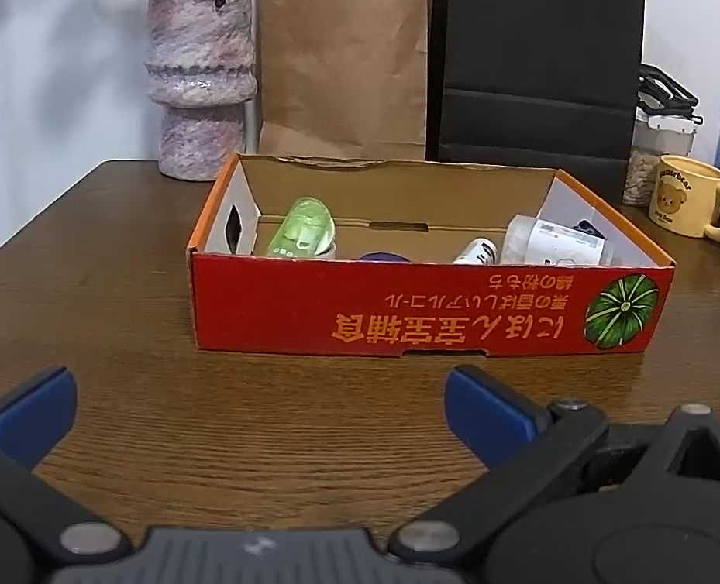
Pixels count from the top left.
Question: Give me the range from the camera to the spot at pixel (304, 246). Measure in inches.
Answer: Its depth is about 15.9 in.

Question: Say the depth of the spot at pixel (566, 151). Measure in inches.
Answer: It's 25.8 in away.

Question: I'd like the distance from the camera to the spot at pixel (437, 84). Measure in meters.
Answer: I'd estimate 0.672 m.

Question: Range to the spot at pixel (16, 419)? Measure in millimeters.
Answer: 99 mm.

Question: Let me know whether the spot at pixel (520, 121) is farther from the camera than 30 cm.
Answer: yes

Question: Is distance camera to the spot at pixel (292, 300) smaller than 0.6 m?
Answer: yes

